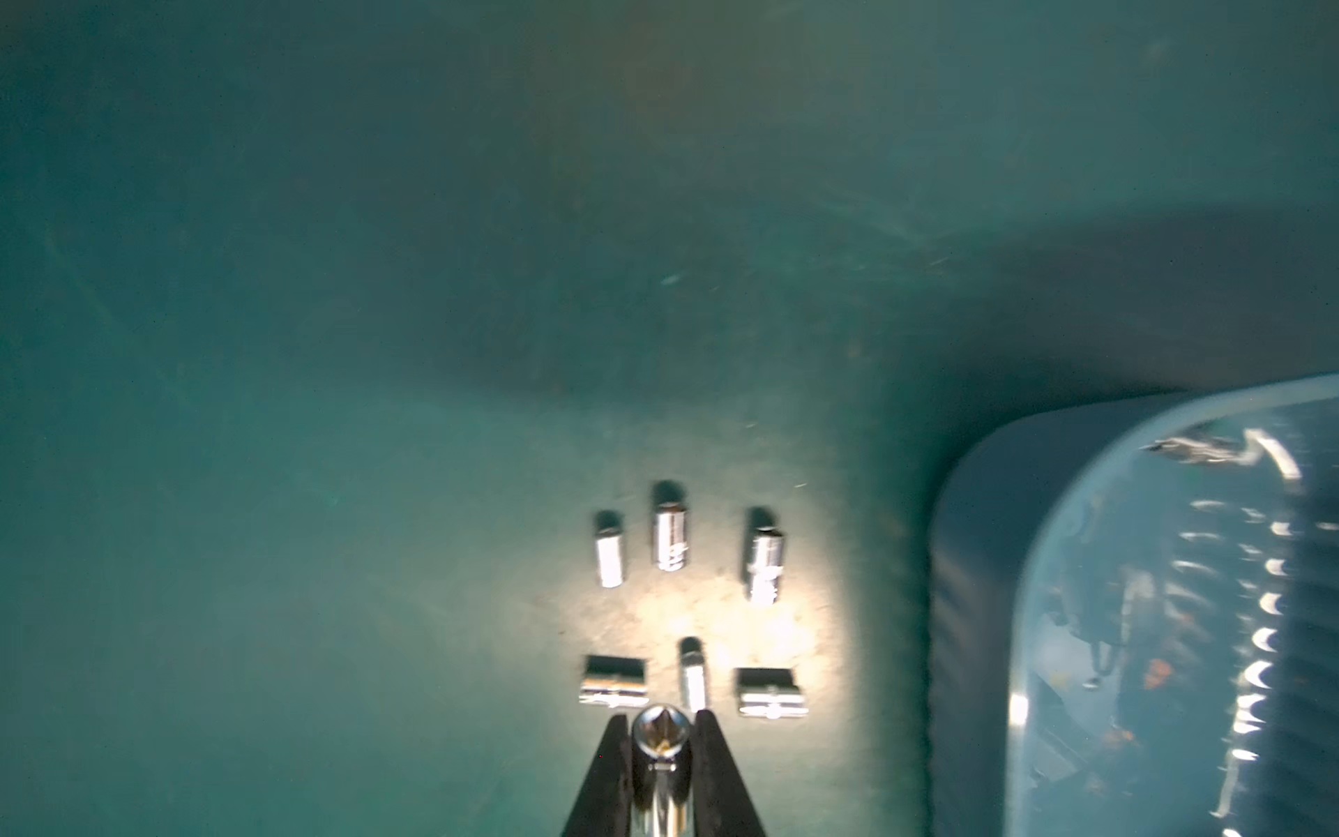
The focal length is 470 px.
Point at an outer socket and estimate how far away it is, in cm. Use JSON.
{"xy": [671, 515], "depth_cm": 17.2}
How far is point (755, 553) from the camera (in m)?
0.177
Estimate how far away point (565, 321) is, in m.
0.169
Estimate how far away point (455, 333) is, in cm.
17.0
